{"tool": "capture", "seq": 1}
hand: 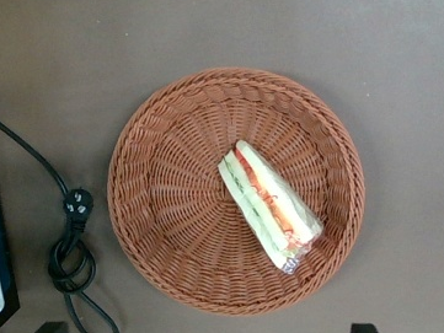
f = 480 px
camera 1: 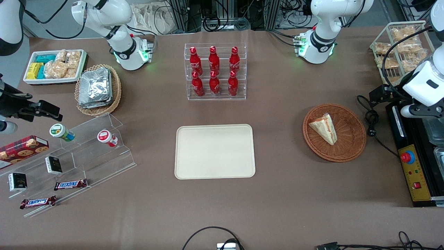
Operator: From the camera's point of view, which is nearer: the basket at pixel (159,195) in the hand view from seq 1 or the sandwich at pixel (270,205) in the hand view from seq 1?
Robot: Going with the sandwich.
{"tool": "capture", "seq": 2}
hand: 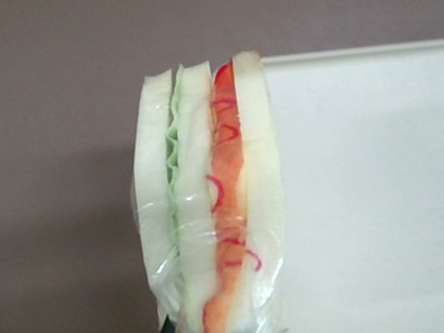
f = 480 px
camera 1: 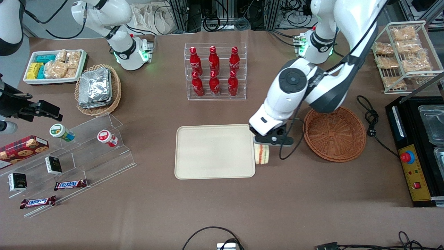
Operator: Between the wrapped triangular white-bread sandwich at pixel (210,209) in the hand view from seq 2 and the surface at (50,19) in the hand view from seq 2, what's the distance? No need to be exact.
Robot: It's about 29cm.
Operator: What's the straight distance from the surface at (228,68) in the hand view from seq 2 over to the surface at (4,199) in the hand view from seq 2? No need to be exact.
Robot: About 27cm.
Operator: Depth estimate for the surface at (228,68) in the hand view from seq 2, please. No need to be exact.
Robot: Around 19cm.
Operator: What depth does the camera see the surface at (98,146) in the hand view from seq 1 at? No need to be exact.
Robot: Maybe 60cm.
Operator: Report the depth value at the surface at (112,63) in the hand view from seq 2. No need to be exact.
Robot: I'd estimate 38cm.
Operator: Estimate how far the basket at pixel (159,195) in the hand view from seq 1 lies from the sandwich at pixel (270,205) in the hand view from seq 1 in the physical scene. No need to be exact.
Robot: Around 16cm, point to point.
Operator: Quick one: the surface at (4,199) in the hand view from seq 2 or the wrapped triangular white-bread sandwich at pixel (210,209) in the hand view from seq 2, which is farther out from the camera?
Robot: My answer is the surface at (4,199) in the hand view from seq 2.
